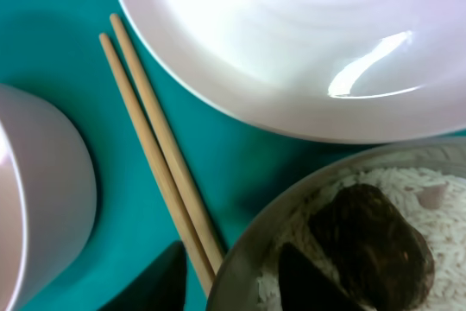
the rice lateral position vs fingertips (millimetres; count right as positive) = 77
the plate at (330, 70) lateral position vs fingertips (millimetres; use signs: + is right) = 38
the teal tray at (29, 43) lateral position vs fingertips (millimetres; use signs: + is right) = -112
gripper advance needed to reach the plate at (330, 70) (millimetres) = 38
